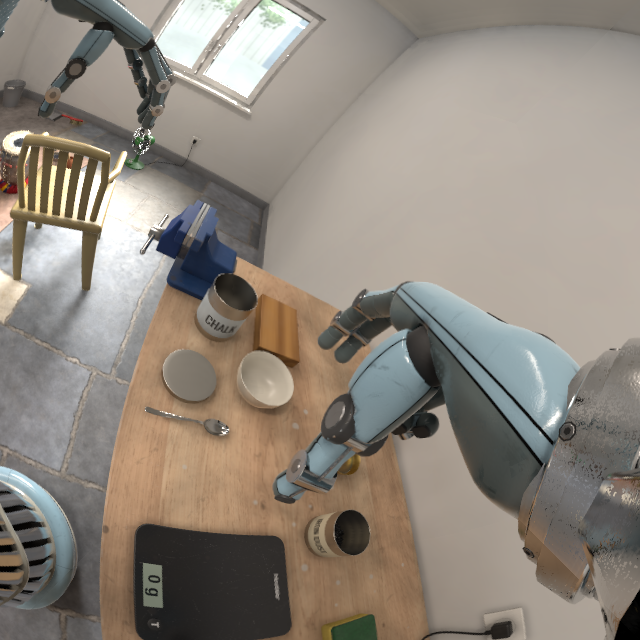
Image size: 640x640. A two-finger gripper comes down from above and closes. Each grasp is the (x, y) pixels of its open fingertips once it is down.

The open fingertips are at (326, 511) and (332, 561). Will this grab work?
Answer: Yes

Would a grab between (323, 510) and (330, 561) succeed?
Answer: Yes

